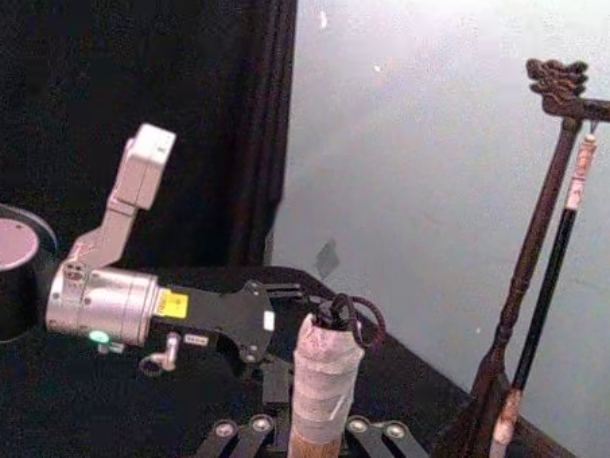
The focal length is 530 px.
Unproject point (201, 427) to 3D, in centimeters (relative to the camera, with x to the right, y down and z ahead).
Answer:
(-9.8, 18.7, 50.0)

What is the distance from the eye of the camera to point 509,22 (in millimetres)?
602

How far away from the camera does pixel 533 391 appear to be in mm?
579

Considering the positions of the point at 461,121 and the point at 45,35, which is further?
the point at 45,35

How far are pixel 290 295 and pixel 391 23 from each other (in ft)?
1.62

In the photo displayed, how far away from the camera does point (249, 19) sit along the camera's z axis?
1006mm

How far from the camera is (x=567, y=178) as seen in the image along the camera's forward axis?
1.791 ft

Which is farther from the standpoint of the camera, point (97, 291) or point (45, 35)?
point (45, 35)

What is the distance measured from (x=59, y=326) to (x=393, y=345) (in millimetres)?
472

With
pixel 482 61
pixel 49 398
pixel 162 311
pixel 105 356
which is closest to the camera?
pixel 162 311

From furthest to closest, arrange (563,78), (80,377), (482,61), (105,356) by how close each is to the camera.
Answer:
1. (482,61)
2. (105,356)
3. (80,377)
4. (563,78)

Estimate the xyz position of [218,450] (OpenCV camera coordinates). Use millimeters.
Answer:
(-20, 51, 123)

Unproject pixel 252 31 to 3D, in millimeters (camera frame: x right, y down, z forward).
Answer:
(-103, -386, 1017)

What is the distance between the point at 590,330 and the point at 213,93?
2.462 feet

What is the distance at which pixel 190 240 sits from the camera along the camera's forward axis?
106.9cm

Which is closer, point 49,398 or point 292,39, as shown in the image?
point 49,398

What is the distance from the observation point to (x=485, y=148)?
636mm

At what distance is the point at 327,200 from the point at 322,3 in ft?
1.17

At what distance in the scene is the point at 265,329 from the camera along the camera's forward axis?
1.399 ft

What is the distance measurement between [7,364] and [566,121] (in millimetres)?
570

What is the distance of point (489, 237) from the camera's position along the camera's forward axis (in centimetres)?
63.3

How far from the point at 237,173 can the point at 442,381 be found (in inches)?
22.97

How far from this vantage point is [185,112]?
0.98m
